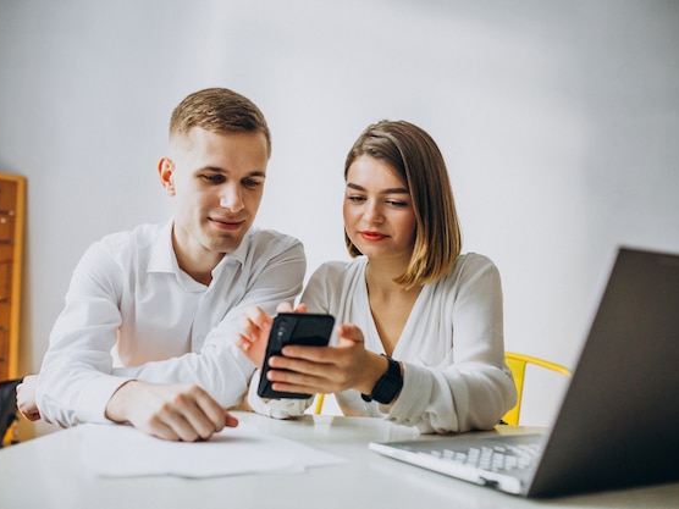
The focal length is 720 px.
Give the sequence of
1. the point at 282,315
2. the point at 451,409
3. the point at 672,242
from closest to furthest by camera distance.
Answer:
the point at 282,315 → the point at 451,409 → the point at 672,242

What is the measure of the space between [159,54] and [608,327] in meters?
3.01

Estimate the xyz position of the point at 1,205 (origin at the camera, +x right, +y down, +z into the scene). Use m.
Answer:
(-1.55, -0.22, 3.33)

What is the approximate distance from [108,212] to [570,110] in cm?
204

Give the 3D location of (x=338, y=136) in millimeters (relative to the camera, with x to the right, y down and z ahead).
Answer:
(-2, -476, 2910)

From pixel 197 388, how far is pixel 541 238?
74.8 inches

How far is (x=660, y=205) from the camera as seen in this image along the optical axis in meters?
2.44

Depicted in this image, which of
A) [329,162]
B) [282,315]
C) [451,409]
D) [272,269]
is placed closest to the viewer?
[282,315]

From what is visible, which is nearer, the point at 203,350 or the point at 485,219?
the point at 203,350

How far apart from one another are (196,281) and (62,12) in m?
2.43

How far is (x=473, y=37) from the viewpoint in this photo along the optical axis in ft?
8.97

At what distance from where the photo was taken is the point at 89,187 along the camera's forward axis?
3.35m

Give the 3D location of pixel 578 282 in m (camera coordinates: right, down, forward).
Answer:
(0.83, 0.10, 2.52)

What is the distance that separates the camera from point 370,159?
1.47 m

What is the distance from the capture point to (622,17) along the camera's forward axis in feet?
8.25

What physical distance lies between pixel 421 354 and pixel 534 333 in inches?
49.5

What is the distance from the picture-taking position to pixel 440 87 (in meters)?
2.77

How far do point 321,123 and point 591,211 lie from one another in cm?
111

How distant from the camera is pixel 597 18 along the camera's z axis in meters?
2.54

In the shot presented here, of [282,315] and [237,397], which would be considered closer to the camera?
[282,315]

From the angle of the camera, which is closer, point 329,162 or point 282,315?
point 282,315

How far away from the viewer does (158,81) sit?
3256 mm

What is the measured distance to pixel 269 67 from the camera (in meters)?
3.04
